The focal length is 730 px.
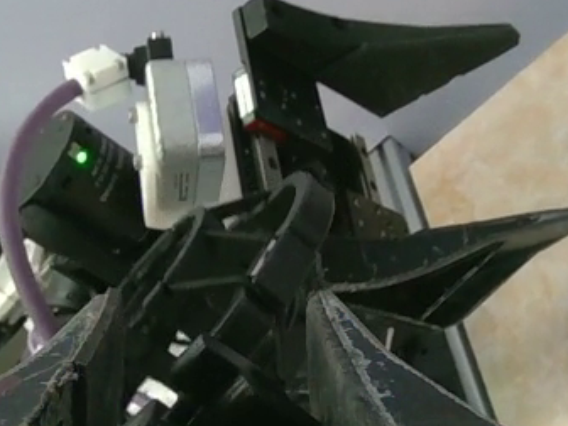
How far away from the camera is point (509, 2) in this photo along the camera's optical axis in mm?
654

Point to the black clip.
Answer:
(249, 354)

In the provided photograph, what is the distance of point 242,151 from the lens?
0.296 metres

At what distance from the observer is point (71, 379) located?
95mm

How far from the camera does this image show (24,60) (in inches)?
25.63

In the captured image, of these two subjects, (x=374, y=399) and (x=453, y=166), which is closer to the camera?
(x=374, y=399)

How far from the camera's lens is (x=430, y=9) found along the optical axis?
2.138ft

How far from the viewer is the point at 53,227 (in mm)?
314

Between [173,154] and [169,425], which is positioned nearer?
[169,425]

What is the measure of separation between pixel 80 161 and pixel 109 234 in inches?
1.38

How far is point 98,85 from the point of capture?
25.7cm

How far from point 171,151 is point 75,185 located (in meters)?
0.089

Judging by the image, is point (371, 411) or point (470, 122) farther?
point (470, 122)

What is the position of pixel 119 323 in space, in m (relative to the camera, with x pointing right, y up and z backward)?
(-0.029, -0.019, -0.125)

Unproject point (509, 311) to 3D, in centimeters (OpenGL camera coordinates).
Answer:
(15.8, -7.0, -52.6)

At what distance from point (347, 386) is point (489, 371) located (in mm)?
446

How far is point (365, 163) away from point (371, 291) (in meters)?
0.103

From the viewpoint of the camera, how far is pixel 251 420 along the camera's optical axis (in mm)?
119
